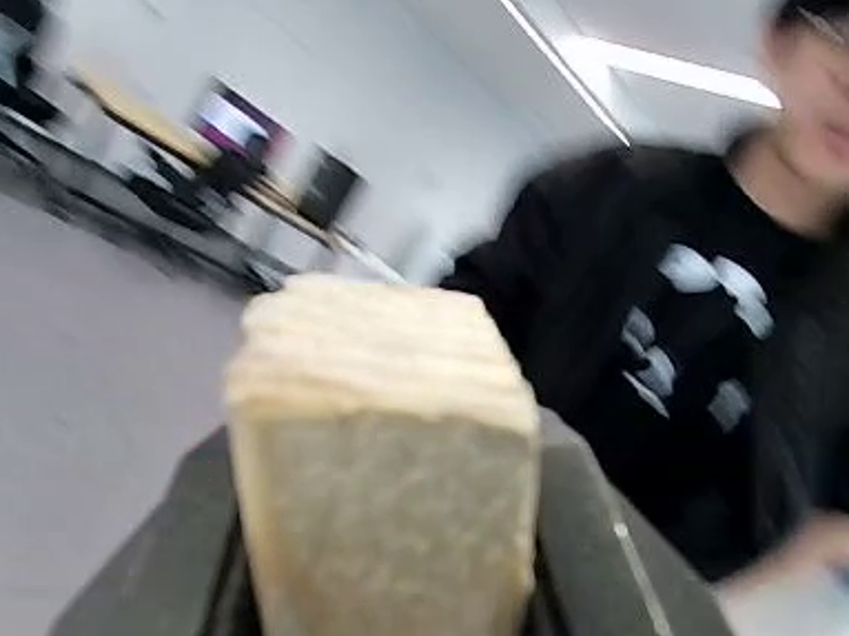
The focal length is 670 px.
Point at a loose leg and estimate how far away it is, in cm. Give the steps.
Location: (384, 468)
Opposite edges: (253, 580), (533, 580)
Apparent size = 533 - 253 = 280 px
True size ~ 2.5 cm
Distance from the camera = focal length * true size / apparent size = 670 * 2.5 / 280 = 6.0 cm
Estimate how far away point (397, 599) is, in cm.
6.0
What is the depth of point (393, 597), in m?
0.06
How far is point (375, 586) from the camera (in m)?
0.06
